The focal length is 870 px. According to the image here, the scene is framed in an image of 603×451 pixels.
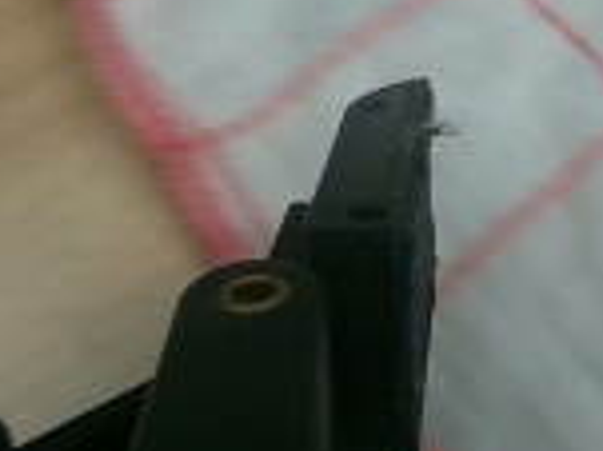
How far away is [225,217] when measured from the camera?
16.2cm

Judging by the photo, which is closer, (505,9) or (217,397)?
(217,397)

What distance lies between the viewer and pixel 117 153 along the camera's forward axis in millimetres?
168

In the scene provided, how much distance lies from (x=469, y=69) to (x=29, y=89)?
0.09 meters

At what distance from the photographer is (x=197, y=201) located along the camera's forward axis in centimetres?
16.4

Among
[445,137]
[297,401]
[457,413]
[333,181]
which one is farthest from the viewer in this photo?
[445,137]

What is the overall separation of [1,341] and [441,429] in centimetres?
7.2

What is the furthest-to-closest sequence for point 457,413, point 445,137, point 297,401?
point 445,137
point 457,413
point 297,401

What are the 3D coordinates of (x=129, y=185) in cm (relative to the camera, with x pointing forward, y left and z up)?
(16.6, 3.0, 0.8)

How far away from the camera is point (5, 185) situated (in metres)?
0.17

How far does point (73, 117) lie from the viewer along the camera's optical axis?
172 millimetres

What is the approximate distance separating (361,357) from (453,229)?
8.4 cm

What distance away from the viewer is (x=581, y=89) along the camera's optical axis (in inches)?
6.82

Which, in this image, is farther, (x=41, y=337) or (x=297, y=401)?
(x=41, y=337)

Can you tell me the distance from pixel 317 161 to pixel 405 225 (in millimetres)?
89

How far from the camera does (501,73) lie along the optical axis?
0.18 metres

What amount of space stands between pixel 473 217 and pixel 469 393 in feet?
0.11

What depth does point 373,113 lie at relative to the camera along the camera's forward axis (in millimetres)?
97

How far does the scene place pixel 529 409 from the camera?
0.14 metres

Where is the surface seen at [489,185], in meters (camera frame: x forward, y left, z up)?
(0.164, -0.036, 0.008)

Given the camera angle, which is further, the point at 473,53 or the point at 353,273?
the point at 473,53

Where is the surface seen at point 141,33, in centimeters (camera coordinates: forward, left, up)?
(18.2, 3.2, 3.9)

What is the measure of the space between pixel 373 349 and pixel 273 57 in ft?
0.36
